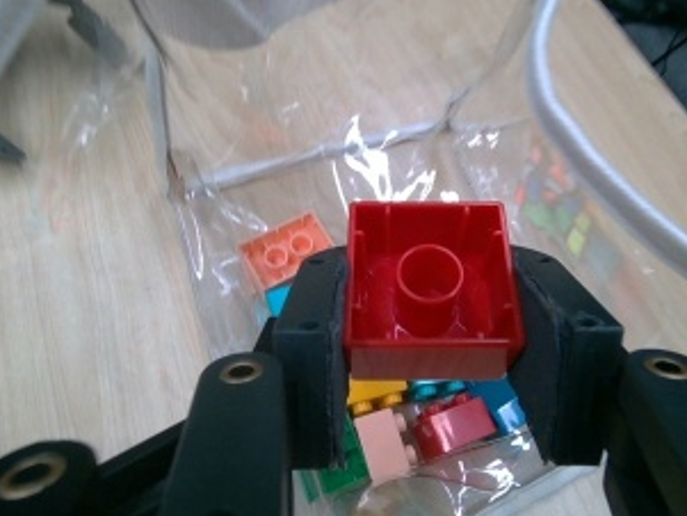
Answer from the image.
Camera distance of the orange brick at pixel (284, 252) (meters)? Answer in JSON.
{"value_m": 0.282}
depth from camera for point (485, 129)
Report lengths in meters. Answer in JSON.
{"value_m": 0.361}
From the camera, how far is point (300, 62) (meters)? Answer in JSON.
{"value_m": 0.372}
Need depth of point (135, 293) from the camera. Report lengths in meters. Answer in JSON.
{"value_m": 0.289}
